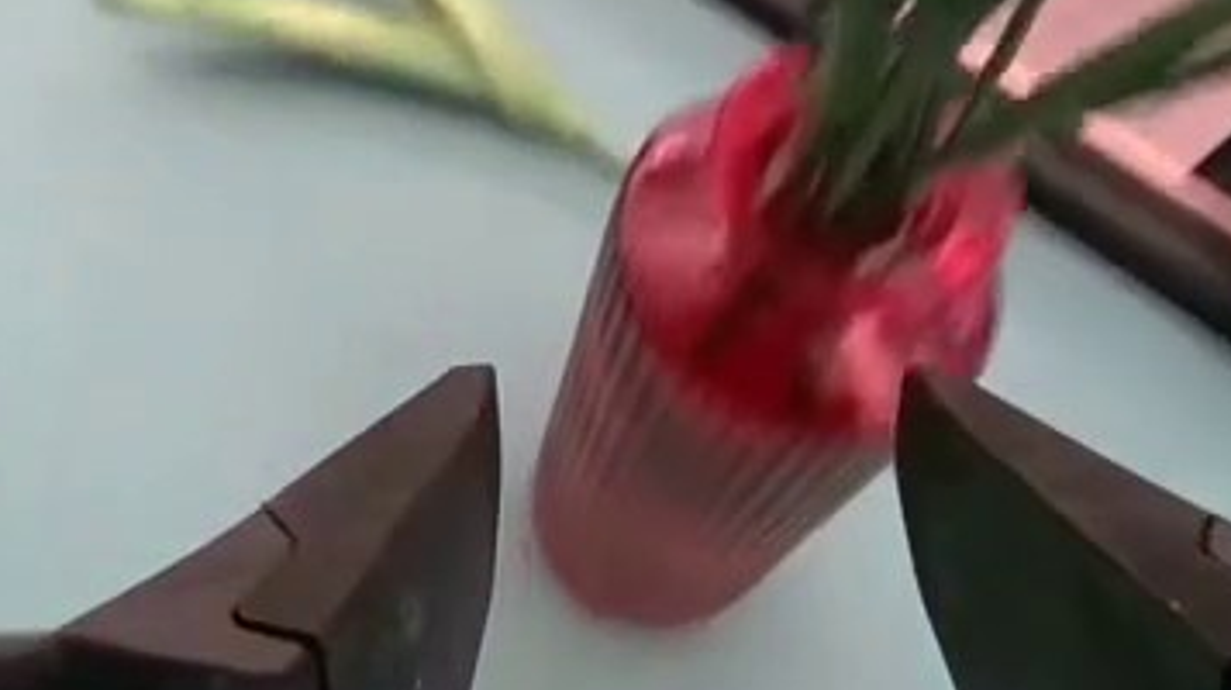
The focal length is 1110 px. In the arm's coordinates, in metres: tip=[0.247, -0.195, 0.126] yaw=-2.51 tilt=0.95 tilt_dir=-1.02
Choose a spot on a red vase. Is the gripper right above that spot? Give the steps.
Red vase: pixel (756, 350)
Where the gripper would land: (577, 684)
Error right in the picture ≈ 0.008 m
Error up in the picture ≈ 0.014 m
Picture right, in the arm's axes = (cos(yaw), sin(yaw)) = (cos(-2.51), sin(-2.51)) = (-0.807, -0.590)
Picture up, in the arm's axes = (-sin(yaw), cos(yaw)) = (0.590, -0.807)
Move = error right · picture right + error up · picture up = 0.008 · (-0.807, -0.590) + 0.014 · (0.590, -0.807) = (0.002, -0.016) m
New position = tip + move = (0.247, -0.195) + (0.002, -0.016) = (0.249, -0.211) m
Distance to move = √(0.002² + (-0.016)²) = 0.016 m
Lined up (within 0.02 m)? 0.016 < 0.02, so yes
